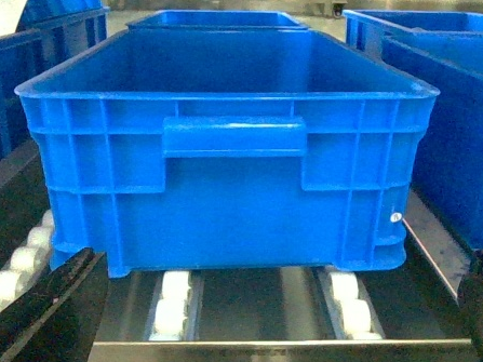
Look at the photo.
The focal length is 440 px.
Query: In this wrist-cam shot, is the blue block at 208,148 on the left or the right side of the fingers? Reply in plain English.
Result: Relative to the gripper, the blue block at 208,148 is on the left.
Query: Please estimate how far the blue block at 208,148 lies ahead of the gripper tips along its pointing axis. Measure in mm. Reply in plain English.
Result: Depth-wise, along the approach, the blue block at 208,148 lies in front of the fingers by 193 mm.
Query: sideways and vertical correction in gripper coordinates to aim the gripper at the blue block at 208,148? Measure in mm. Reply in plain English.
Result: The sideways and vertical offset from the gripper's axis to the blue block at 208,148 is 37 mm left and 86 mm down.
